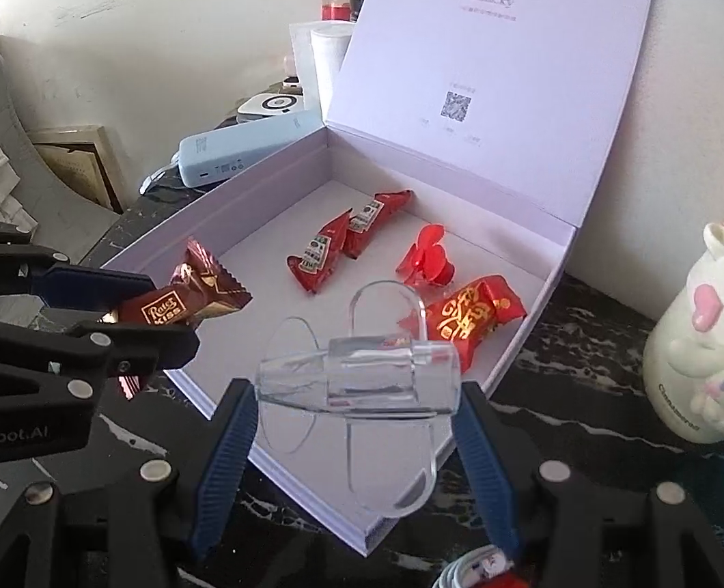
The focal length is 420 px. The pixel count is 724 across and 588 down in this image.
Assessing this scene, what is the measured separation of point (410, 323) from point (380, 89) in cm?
18.4

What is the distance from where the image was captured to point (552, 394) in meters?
0.235

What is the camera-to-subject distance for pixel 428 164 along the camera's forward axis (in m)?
0.298

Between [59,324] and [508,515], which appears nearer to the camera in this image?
[508,515]

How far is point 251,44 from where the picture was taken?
52.2 centimetres

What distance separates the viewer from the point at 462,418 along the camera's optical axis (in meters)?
0.108

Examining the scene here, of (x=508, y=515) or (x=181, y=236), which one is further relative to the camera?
(x=181, y=236)

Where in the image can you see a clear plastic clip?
(363, 386)

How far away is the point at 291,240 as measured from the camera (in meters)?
0.325

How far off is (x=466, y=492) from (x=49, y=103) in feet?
3.643

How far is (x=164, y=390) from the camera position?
0.241 meters

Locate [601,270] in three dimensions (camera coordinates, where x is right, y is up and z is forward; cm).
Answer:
(17.6, 1.6, 27.2)

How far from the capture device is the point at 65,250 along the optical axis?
725 mm

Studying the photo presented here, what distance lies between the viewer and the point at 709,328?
15.6 centimetres

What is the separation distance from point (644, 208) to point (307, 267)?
0.237 meters

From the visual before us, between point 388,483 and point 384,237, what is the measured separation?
18.6 cm

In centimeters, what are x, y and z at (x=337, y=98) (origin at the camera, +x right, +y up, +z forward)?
(-2.0, 16.4, 32.6)

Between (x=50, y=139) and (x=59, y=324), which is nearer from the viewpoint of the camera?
(x=59, y=324)
